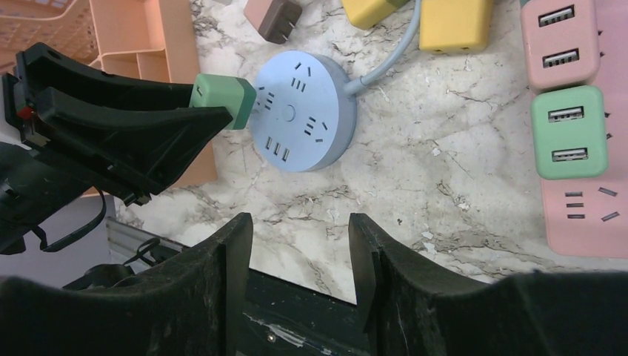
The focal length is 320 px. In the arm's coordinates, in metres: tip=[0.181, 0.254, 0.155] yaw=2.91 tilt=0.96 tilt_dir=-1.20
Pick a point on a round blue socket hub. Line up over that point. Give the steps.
Round blue socket hub: pixel (304, 116)
Spot straight below the gripper: (416, 183)
Gap right in the picture: about -0.089 m
Gap up in the picture: about 0.055 m
Picture right, in the arm's axes = (cos(yaw), sin(yaw)) = (cos(2.91), sin(2.91)) = (-0.973, 0.230)
Picture up, in the arm's axes = (-sin(yaw), cos(yaw)) = (-0.230, -0.973)
Move = gap right * picture right + gap up * picture up = -0.089 * (-0.973, 0.230) + 0.055 * (-0.230, -0.973) = (0.074, -0.074) m
Goal = tip + move = (0.181, 0.254) + (0.074, -0.074) = (0.255, 0.180) m
Distance to move = sqrt(0.074^2 + (-0.074)^2) = 0.105 m
Lined up to begin with (within 0.02 m)? 0.105 >= 0.02, so no
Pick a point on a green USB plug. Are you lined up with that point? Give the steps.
Green USB plug: pixel (568, 109)
Spot straight below the gripper: (416, 183)
Gap right in the picture: about 0.095 m
Gap up in the picture: about 0.050 m
Picture right, in the arm's axes = (cos(yaw), sin(yaw)) = (cos(2.91), sin(2.91)) = (-0.973, 0.230)
Picture up, in the arm's axes = (-sin(yaw), cos(yaw)) = (-0.230, -0.973)
Move = gap right * picture right + gap up * picture up = 0.095 * (-0.973, 0.230) + 0.050 * (-0.230, -0.973) = (-0.104, -0.027) m
Goal = tip + move = (0.181, 0.254) + (-0.104, -0.027) = (0.077, 0.227) m
Distance to move = sqrt((-0.104)^2 + (-0.027)^2) = 0.107 m
Lined up (within 0.02 m)? 0.107 >= 0.02, so no
